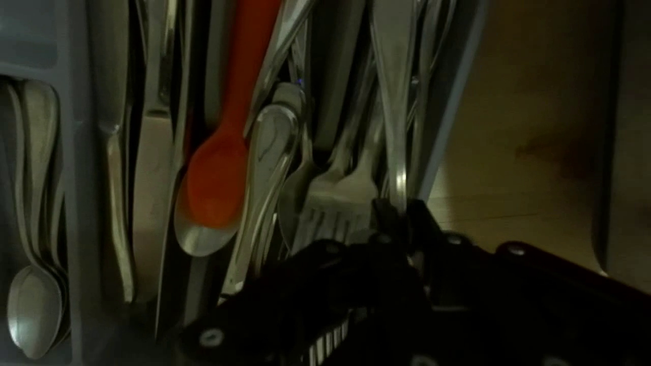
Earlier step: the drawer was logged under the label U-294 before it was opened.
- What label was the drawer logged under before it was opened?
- The drawer was logged under the label U-294.
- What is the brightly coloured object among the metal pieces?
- It is an orange-red spoon.
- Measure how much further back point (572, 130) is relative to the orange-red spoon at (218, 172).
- 0.046 meters.
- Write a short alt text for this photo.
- A dark robotic gripper reaches into a drawer tray crowded with cutlery.
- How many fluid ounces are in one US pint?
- There are 16 US fluid ounces in one US pint.
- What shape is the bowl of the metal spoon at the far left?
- Oval
